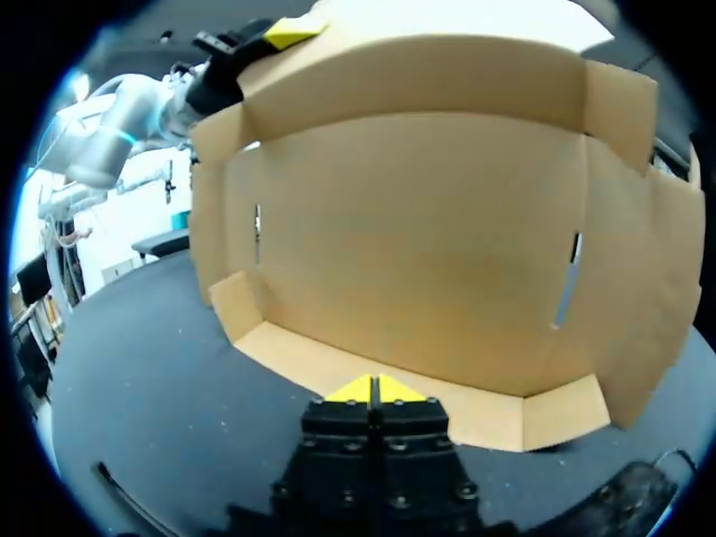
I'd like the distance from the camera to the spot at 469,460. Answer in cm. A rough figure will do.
Close to 7 cm.
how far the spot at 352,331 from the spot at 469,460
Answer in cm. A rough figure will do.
Somewhere around 10 cm.
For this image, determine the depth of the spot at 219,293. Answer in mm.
146 mm from the camera.
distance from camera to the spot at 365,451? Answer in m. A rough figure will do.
Estimated at 0.06 m.
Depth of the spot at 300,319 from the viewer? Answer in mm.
Looks like 159 mm.
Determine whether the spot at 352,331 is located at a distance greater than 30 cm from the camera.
nope
